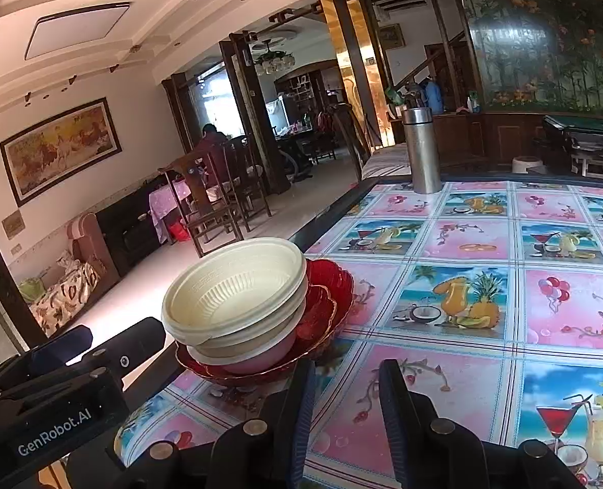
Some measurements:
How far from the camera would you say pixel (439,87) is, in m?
2.799 metres
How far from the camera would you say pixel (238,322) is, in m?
0.229 metres
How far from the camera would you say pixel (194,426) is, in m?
0.245 metres
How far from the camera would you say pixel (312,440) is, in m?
0.206 metres
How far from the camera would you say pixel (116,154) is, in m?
4.185 metres
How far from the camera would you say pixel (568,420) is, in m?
0.137 metres
